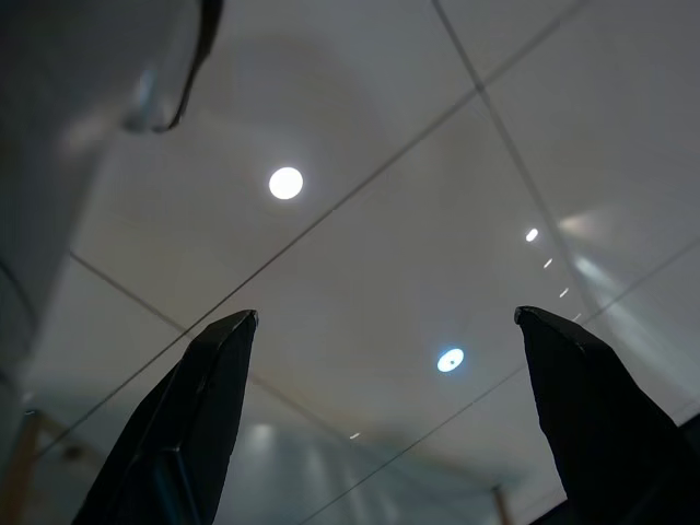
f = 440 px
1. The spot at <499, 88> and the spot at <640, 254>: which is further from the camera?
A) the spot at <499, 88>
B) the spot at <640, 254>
B) the spot at <640, 254>
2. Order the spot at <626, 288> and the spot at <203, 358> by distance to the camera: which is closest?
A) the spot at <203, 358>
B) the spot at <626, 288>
A) the spot at <203, 358>
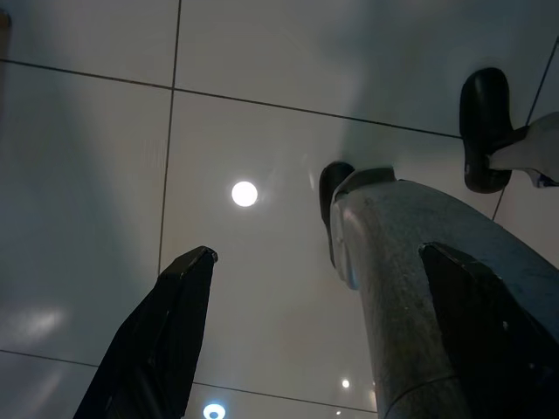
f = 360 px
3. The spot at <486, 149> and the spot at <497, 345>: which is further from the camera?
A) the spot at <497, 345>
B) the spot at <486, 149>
B) the spot at <486, 149>
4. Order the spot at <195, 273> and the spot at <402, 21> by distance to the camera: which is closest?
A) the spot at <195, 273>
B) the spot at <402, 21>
A) the spot at <195, 273>
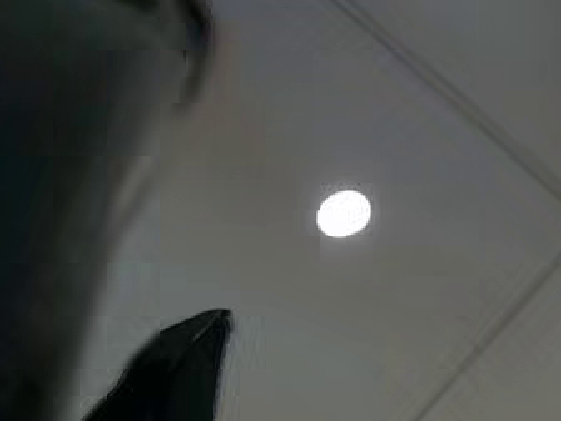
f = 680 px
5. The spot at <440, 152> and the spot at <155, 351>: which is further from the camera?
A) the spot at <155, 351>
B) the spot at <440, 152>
B) the spot at <440, 152>
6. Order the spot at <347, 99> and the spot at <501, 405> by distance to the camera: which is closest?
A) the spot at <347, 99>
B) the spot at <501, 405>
A) the spot at <347, 99>
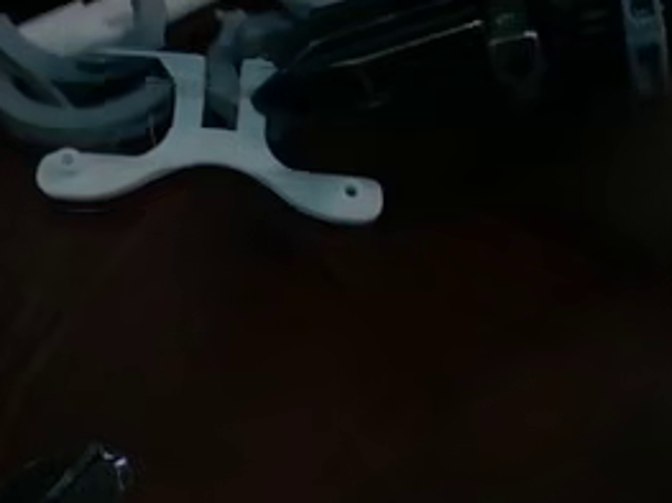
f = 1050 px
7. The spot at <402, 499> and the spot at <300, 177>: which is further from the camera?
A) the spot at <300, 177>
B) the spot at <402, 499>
A) the spot at <300, 177>
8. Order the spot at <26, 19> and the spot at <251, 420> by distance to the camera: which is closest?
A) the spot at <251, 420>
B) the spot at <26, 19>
A) the spot at <251, 420>
